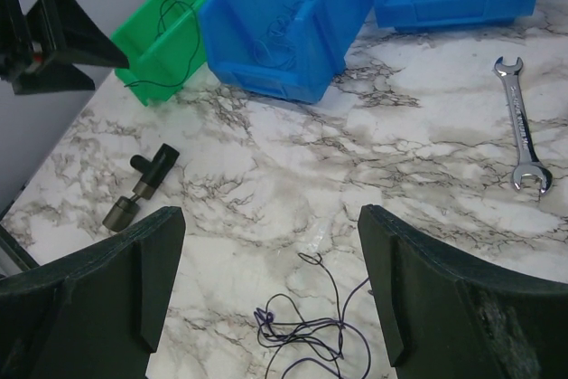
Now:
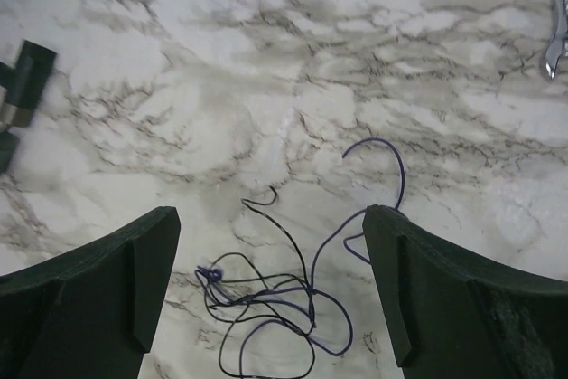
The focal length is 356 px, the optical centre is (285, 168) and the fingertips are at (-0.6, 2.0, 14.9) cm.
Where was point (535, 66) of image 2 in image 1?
[507, 182]
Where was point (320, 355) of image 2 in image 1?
out of view
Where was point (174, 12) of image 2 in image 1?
[264, 133]
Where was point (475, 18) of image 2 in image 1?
[465, 149]
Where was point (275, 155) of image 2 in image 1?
[323, 231]
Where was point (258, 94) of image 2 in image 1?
[315, 189]
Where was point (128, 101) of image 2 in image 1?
[223, 188]
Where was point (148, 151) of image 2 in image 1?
[231, 222]
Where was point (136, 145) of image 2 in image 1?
[224, 217]
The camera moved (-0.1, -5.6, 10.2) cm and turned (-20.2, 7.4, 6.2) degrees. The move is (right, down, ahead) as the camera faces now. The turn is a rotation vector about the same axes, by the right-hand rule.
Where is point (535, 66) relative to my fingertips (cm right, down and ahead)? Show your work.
In image 1: (507, 182)
Lens distortion: small
Corrected for the turn = (507, 182) rotated by (20.2, -7.4, -6.2) degrees = (452, 34)
Disparity in x = 452 - 535 = -83 px
Pixels from centre = 452 - 285 = 167 px
Depth = (focal length * move right - pixels from centre * move ahead) / disparity = (356 * (-0.1) - 167 * 10.2) / (-83) = (-35.6 - 1703.4) / (-83) = -1739 / (-83) = 21.0 cm
Right of the camera ~ 15.0 cm
Down from the camera ~ -6.1 cm
Offset = (right, down, depth) - fingertips = (15.0, -6.1, 21.0) - (-0.6, 2.0, 14.9) = (15.6, -8.1, 6.1) cm
Between the fingers? no
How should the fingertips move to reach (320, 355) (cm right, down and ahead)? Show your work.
In image 1: out of view, so can't triangulate
Depth by eye ~ 23.3 cm
Right of the camera = (x - centre x) * depth / focal length = (320 - 285) * 23.3 / 356 = 2.3 cm
Down from the camera = (y - centre y) * depth / focal length = (355 - 168) * 23.3 / 356 = 12.2 cm
Offset = (right, down, depth) - fingertips = (2.3, 12.2, 23.3) - (-0.6, 2.0, 14.9) = (2.9, 10.2, 8.4) cm
Between the fingers? no
